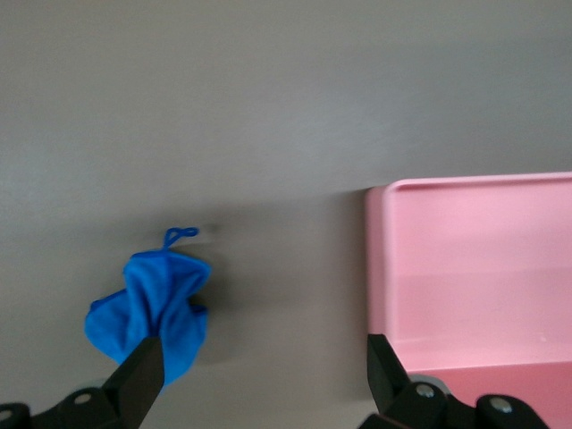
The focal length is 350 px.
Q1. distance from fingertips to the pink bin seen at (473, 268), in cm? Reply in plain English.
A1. The distance from the fingertips to the pink bin seen at (473, 268) is 31.4 cm.

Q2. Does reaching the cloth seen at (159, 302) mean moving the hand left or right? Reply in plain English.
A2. Measured against the claw, the cloth seen at (159, 302) lies left.

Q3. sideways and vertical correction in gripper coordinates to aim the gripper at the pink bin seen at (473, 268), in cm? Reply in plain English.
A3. The in-plane displacement from the gripper axis to the pink bin seen at (473, 268) amounts to 22.2 cm to the right and 2.6 cm down.

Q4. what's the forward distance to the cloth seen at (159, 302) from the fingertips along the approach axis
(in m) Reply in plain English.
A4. Along the gripper's pointing direction, the cloth seen at (159, 302) lies ahead of the fingertips by 0.169 m.

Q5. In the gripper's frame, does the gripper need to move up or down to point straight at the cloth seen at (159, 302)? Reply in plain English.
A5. To aim directly at the cloth seen at (159, 302), the end effector must shift, in its own frame, down.

